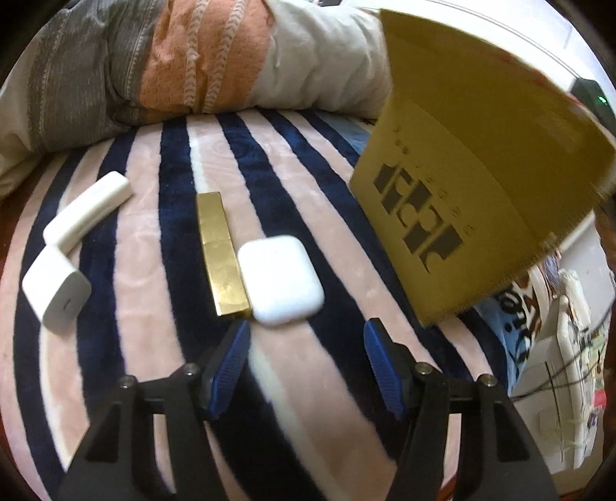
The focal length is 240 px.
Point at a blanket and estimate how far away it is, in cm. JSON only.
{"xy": [146, 270], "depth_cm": 11.9}
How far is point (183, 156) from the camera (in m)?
0.188
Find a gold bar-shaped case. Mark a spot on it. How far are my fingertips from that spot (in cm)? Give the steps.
Where the fingertips would meet: at (307, 321), depth ≈ 13.1 cm
Gold bar-shaped case: at (221, 253), depth ≈ 12.7 cm
Forward = object depth − fingertip depth = 12.7 − 13.1 = -0.4 cm
Right of the fingertips ≈ -4.8 cm
Down from the fingertips ≈ -3.9 cm
Total distance = √(forward² + right² + down²) = √((-0.4)² + (-4.8)² + (-3.9)²) = 6.2 cm
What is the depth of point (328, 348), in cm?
12.6
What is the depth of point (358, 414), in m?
0.106
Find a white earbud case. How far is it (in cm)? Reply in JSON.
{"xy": [280, 280], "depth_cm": 12.6}
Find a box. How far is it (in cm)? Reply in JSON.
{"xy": [474, 185], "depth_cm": 10.1}
